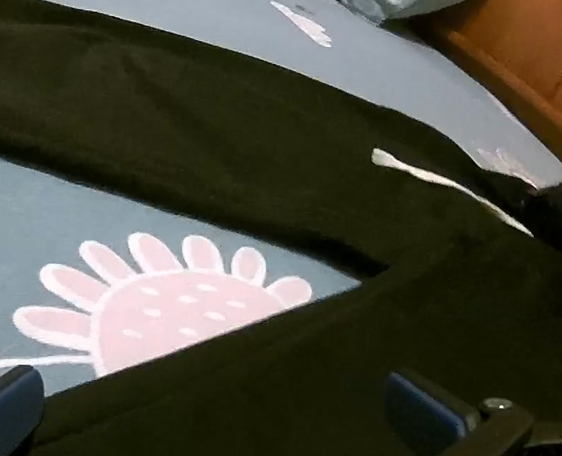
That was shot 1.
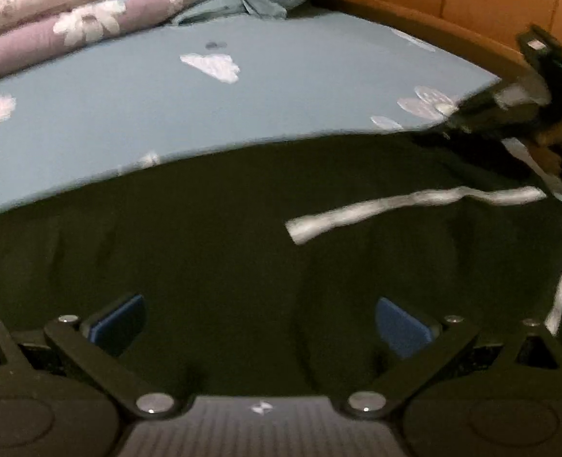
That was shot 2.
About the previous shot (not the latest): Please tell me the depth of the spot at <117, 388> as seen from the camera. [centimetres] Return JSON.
{"result_cm": 15.8}

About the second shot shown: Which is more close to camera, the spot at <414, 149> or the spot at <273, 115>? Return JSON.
{"result": "spot at <414, 149>"}

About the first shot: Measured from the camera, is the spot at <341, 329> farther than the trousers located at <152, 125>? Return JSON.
{"result": false}

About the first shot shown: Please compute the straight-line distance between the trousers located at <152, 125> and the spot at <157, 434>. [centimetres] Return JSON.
{"result_cm": 19.6}

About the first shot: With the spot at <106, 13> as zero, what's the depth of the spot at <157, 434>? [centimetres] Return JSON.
{"result_cm": -25.7}

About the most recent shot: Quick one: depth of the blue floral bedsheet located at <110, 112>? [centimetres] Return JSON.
{"result_cm": 40.3}

